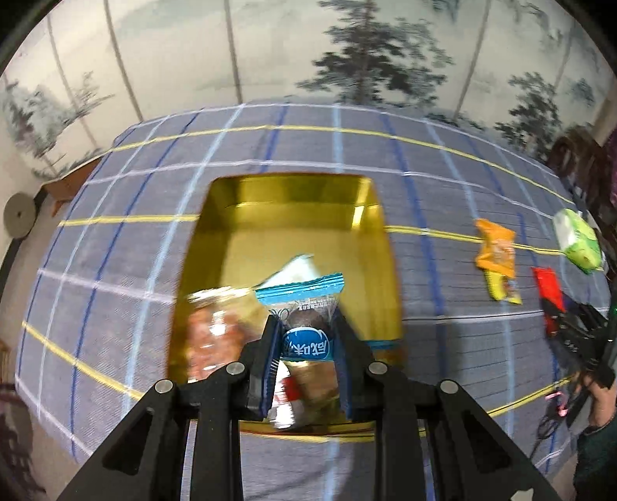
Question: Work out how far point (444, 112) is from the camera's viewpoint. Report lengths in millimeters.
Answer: 826 mm

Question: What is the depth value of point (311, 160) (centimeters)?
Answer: 33.4 cm

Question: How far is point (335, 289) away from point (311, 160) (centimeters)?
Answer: 26.7 cm

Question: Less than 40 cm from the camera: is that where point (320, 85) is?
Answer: no

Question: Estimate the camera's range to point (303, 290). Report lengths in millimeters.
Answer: 116 mm

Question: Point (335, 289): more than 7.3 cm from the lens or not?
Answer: yes

